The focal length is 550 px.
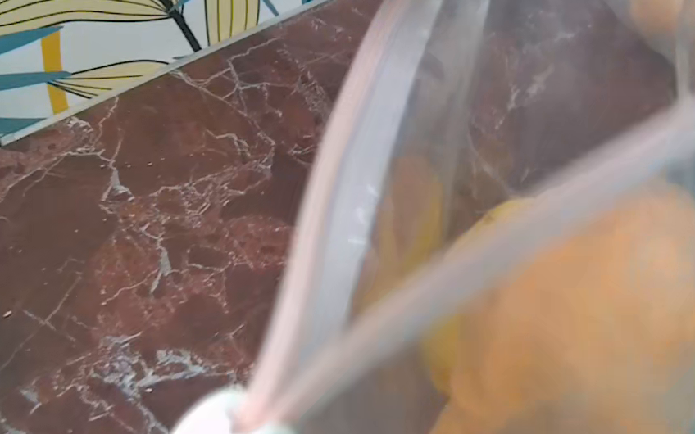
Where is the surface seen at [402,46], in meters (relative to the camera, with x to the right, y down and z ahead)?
(0.012, -0.035, 0.117)

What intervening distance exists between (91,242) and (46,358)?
7.7 cm

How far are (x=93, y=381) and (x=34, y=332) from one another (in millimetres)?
53

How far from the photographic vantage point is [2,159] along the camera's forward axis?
42.2 centimetres

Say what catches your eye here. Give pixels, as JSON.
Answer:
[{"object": "zipper bag", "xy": [586, 42]}]

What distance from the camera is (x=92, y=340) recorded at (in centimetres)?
31.5

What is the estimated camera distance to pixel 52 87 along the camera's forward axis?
51.4 cm

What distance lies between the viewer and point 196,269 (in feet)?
1.12

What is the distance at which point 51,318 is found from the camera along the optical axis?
32.7 centimetres

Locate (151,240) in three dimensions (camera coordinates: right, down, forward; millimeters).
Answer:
(-128, 13, 359)

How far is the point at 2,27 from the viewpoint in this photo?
460 millimetres

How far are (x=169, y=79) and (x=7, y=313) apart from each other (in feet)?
0.74

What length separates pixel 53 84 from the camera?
20.22 inches

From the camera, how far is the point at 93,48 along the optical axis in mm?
516
